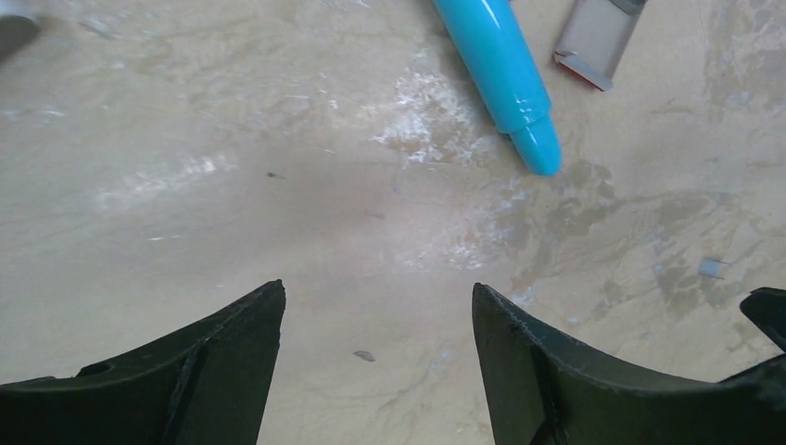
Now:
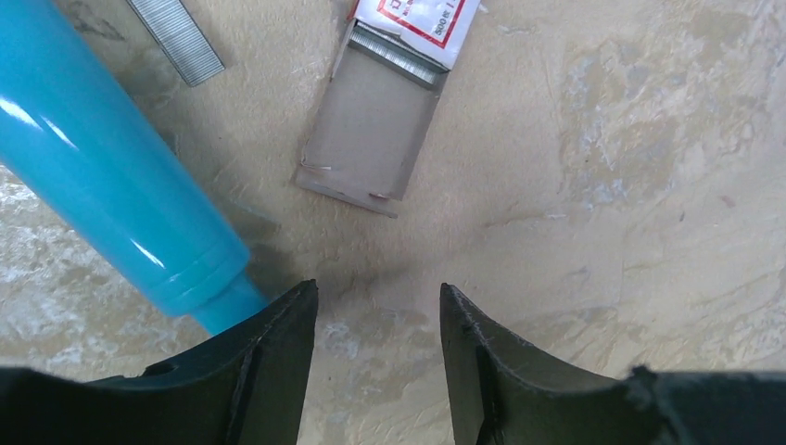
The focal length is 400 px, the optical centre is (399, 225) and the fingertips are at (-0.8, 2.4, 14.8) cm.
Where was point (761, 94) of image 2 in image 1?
out of view
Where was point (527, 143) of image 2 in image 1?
[684, 57]
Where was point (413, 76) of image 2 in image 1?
[624, 4]
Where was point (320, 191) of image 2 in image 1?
[569, 67]
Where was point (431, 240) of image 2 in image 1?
[618, 117]
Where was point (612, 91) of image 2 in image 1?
[744, 25]
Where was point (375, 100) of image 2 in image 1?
[599, 18]
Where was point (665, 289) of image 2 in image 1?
[779, 189]
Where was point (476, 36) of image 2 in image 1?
out of view
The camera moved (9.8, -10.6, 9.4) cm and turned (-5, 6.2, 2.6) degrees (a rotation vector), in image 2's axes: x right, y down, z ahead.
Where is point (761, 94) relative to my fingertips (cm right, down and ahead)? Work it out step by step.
Match in image 1: out of view, so can't triangulate
Depth ~ 21.5 cm
Right of the camera ~ 19.8 cm
Down from the camera ~ -7.2 cm
Offset = (right, down, depth) - fingertips = (19.8, -7.2, 21.5) - (-0.8, 2.4, 14.8) = (20.6, -9.6, 6.7) cm
Between the fingers? no
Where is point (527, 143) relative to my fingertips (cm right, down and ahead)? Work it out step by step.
Match in image 1: (684, 57)
Lens distortion: small
Corrected for the turn = (684, 57) rotated by (5, -6.2, -2.6) degrees = (625, 16)
Shift in y = 16 - 143 = -127 px
Pixels from centre = 16 - 225 = -209 px
Depth = (focal length * move down - pixels from centre * move ahead) / shift = (400 * (-10.6) - (-209) * 9.4) / (-127) = (-4240 - (-1964.6)) / (-127) = -2275.4 / (-127) = 17.9 cm
Right of the camera = (x - centre x) * depth / focal length = (527 - 399) * 17.9 / 400 = 5.7 cm
Down from the camera = (y - centre y) * depth / focal length = (143 - 225) * 17.9 / 400 = -3.7 cm
Offset = (right, down, depth) - fingertips = (5.7, -3.7, 17.9) - (-0.8, 2.4, 14.8) = (6.5, -6.1, 3.1) cm
Between the fingers? no
